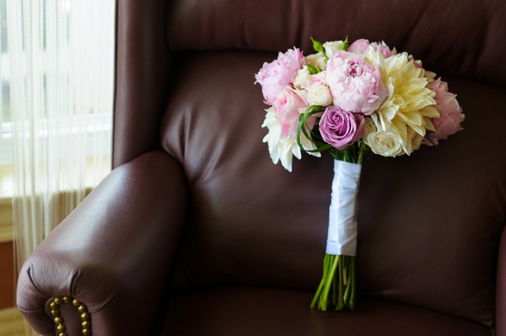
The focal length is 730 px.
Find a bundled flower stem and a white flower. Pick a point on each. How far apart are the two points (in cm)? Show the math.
Bundled flower stem: at (338, 265), depth ≈ 106.8 cm
White flower: at (403, 96), depth ≈ 98.4 cm
Offset in the image plane ≈ 25.1 cm
Depth offset = 106.8 - 98.4 = 8.4 cm
Straight-line distance = sqrt(offset in the image plane^2 + depth offset^2) = sqrt(25.1^2 + 8.4^2) = 26.5 cm
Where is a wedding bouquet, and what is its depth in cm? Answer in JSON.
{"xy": [352, 128], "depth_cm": 96.8}
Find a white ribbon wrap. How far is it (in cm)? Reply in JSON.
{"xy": [343, 209], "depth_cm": 105.6}
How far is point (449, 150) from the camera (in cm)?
111.1
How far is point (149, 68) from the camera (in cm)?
114.1
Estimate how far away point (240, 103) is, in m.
1.155
